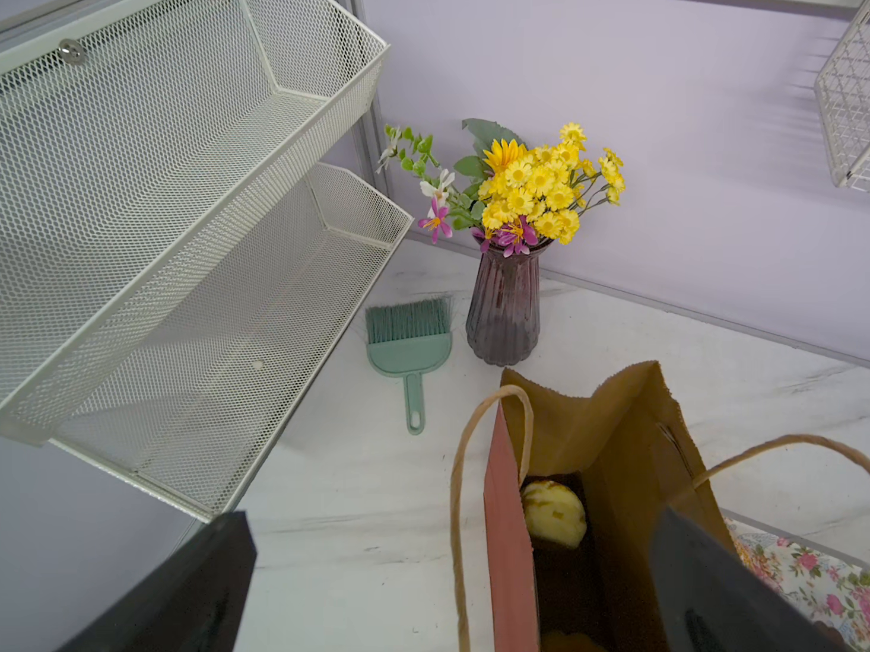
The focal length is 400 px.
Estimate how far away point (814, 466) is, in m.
0.478
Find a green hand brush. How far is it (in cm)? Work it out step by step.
Pixel: (410, 330)
Edges: (407, 303), (414, 434)
Span in pixels = √((414 − 407)² + (434 − 303)²) = 131 px
Real span ≈ 18.8 cm
Depth = focal length × real span / span in pixels = 400 × 18.8 / 131 = 57.4 cm
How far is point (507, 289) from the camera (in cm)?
46.7
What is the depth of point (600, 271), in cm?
64.0
